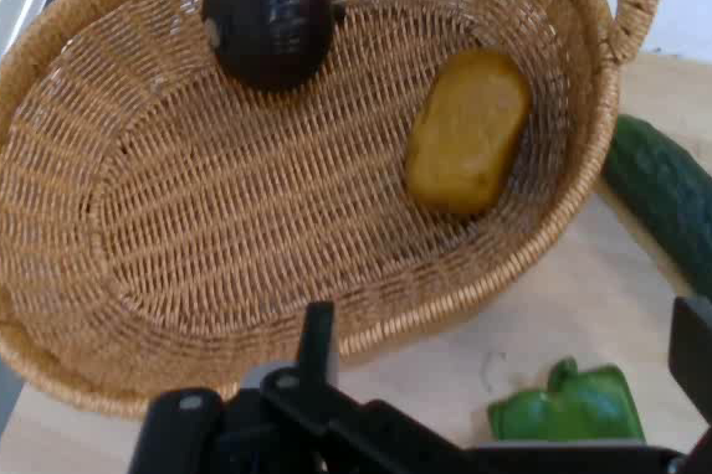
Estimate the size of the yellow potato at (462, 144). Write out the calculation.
True span ≈ 8.7 cm
Endpoints: (441, 210), (494, 52)
Apparent span = sqrt((494 - 441)^2 + (210 - 52)^2) = 167 px
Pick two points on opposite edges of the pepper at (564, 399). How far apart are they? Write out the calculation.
True span ≈ 5.7 cm
Endpoints: (506, 400), (632, 398)
Apparent span = sqrt((632 - 506)^2 + (400 - 398)^2) = 126 px
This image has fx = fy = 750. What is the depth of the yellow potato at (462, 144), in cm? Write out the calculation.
Depth = focal length * true span / apparent span = 750 * 8.7 / 167 = 39.1 cm
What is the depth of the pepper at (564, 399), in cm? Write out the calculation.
Depth = focal length * true span / apparent span = 750 * 5.7 / 126 = 33.9 cm
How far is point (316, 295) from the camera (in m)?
0.42
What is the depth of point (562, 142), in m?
0.40
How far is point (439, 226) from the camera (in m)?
0.42
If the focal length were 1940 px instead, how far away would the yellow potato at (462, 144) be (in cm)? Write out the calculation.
Depth = focal length * true span / apparent span = 1940 * 8.7 / 167 = 101.1 cm
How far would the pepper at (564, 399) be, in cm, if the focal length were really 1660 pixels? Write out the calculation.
Depth = focal length * true span / apparent span = 1660 * 5.7 / 126 = 75.1 cm
